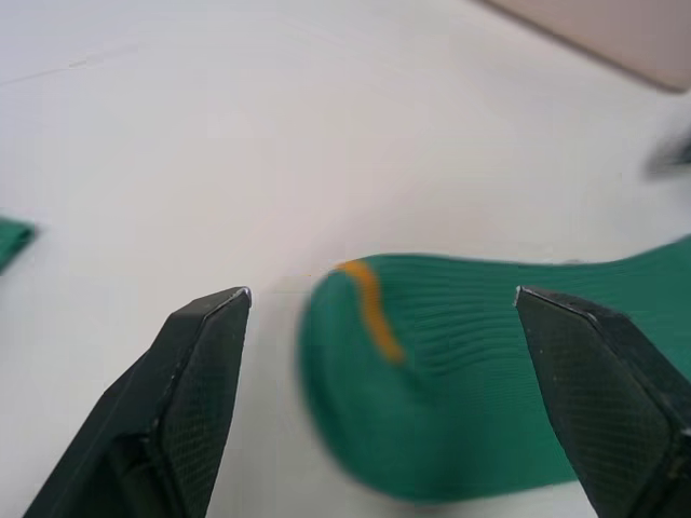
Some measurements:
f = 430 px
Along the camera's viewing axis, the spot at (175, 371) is 6 centimeters out.
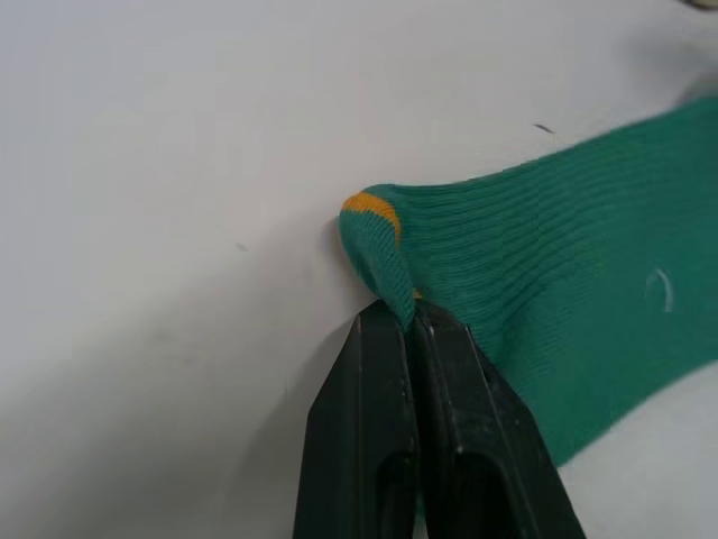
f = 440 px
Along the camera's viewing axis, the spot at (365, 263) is 10 centimeters out.
